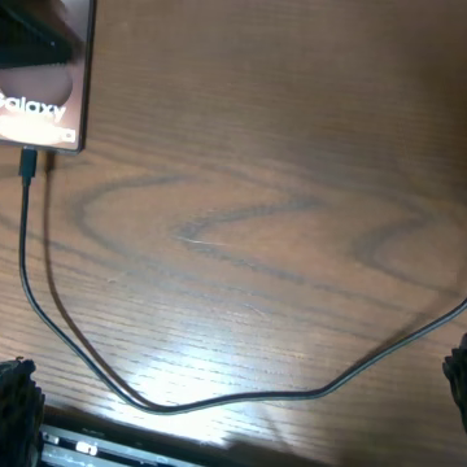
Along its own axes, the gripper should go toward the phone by 6 in to the left and 1 in up.
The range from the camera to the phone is 14 in.
